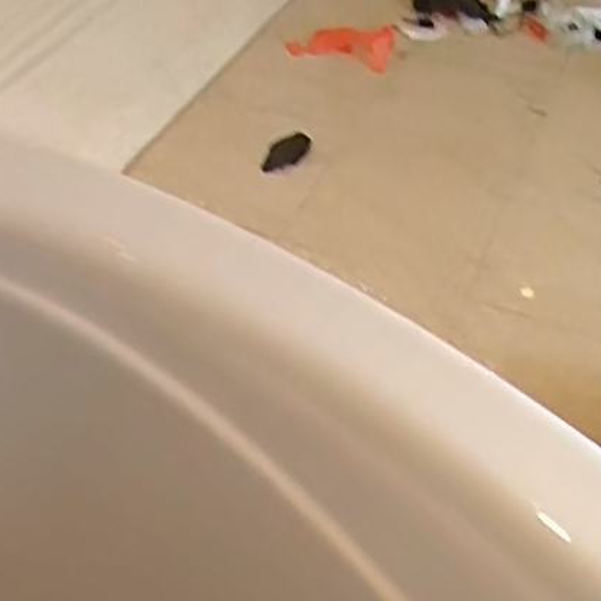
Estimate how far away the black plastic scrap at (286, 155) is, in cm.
136.3
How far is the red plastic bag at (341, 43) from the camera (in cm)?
157.3
